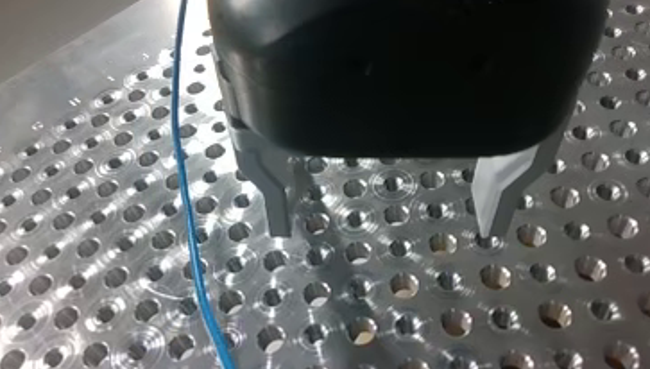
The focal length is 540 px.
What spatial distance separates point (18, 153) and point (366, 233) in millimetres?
163

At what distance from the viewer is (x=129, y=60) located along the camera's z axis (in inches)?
10.96

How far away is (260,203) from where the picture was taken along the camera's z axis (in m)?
0.204

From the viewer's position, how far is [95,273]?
19.5 centimetres

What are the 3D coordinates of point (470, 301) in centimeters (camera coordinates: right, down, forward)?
(4.4, 3.6, 16.3)

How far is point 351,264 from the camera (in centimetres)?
18.0

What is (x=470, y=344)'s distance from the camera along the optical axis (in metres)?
0.155

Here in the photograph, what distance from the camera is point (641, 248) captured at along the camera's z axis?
0.539 feet

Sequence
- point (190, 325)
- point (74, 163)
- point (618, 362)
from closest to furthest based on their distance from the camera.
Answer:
point (618, 362) → point (190, 325) → point (74, 163)

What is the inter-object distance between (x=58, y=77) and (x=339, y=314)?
19.9cm

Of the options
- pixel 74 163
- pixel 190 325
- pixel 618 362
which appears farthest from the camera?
pixel 74 163

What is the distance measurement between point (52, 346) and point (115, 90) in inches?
5.10

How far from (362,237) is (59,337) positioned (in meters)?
0.105

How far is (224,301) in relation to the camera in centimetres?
18.0

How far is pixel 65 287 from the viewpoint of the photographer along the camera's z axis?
7.63 inches

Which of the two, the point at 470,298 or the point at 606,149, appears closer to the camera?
the point at 470,298

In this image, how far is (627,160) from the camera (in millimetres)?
186

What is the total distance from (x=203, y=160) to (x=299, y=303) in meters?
0.080

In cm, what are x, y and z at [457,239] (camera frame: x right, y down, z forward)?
(4.4, 1.8, 17.8)

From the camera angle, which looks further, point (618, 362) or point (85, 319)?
point (85, 319)

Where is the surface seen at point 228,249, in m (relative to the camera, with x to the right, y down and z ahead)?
(-0.034, 0.023, 0.192)

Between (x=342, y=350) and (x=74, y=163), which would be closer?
(x=342, y=350)
